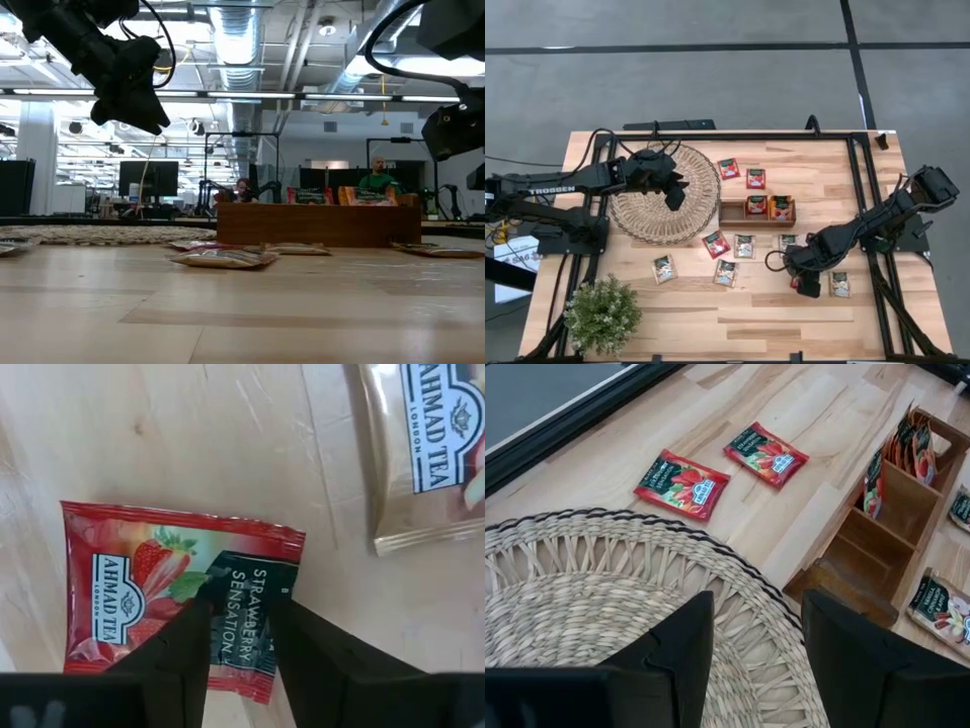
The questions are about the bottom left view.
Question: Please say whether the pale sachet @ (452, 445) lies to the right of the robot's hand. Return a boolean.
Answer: true

